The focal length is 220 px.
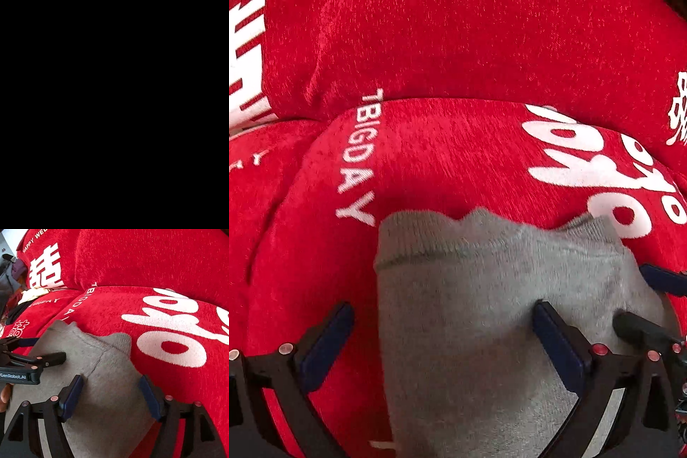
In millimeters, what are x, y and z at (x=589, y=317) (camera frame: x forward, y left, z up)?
(97, -73, -47)

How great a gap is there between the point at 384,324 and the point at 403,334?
0.012 m

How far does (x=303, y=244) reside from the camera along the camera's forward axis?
142mm

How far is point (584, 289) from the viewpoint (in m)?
0.105

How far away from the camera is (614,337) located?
0.090 m

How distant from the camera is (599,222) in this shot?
0.138 metres

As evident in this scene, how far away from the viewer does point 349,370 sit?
9.9cm

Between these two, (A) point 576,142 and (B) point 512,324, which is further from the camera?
(A) point 576,142

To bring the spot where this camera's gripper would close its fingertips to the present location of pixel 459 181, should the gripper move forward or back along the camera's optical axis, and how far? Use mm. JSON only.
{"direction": "forward", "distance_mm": 53}

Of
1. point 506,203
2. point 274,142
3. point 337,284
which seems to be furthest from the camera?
point 274,142

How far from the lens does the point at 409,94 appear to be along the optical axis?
239 mm

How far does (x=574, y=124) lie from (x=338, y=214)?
1.085 feet

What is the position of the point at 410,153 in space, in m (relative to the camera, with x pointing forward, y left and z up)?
(0.197, 0.044, 0.073)

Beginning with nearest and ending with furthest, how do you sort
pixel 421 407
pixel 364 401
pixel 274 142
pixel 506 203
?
pixel 421 407 → pixel 364 401 → pixel 506 203 → pixel 274 142

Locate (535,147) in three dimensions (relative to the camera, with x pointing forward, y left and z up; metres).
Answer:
(0.225, -0.089, 0.093)

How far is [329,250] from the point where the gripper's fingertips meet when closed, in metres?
0.089

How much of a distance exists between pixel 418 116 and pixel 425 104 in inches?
0.95

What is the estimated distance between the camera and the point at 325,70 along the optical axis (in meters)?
0.181

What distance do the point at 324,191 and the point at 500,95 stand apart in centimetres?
24.2

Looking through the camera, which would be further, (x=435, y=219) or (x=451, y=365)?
(x=435, y=219)

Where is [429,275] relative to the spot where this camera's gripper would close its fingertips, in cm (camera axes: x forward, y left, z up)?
(-3.4, 0.3, 2.0)

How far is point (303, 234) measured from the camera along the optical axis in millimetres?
147

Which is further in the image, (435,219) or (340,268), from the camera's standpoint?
(340,268)

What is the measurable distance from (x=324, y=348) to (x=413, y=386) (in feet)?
0.130

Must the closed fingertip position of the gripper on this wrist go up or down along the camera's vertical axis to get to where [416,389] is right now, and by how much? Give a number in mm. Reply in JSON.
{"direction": "down", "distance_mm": 25}

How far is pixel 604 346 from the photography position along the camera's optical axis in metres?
0.064

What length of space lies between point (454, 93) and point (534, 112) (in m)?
0.115
